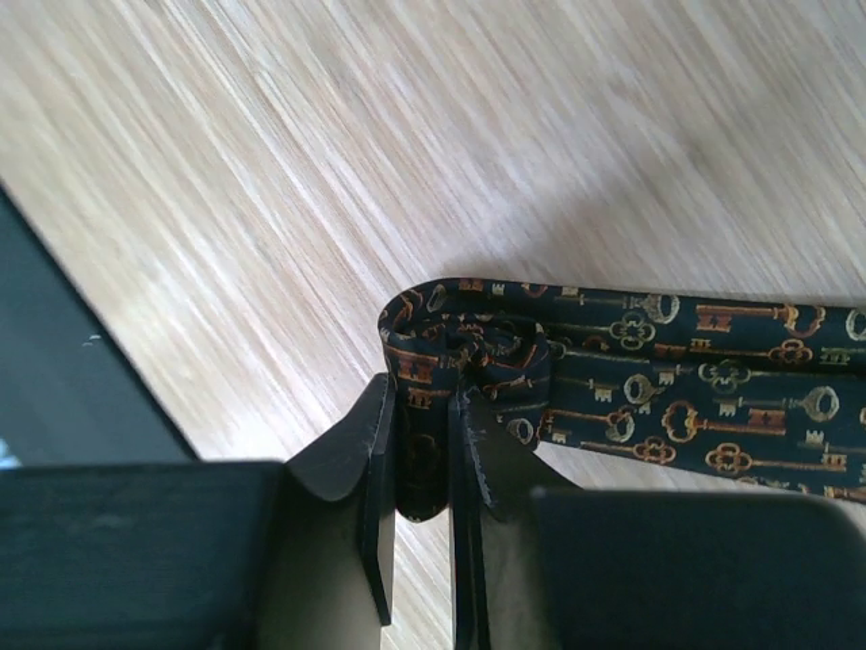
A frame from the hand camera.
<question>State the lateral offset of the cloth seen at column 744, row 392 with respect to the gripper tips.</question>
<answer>0.085 meters to the right</answer>
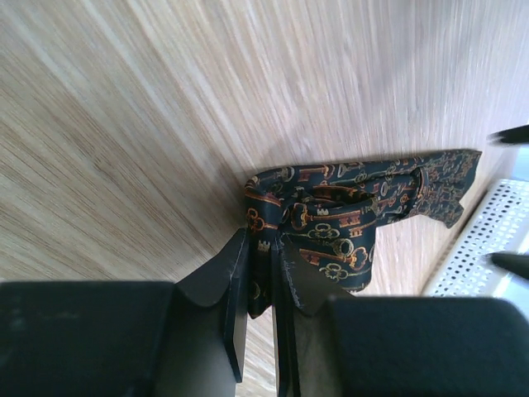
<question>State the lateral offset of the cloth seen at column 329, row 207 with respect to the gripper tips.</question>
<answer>0.035 meters to the right</answer>
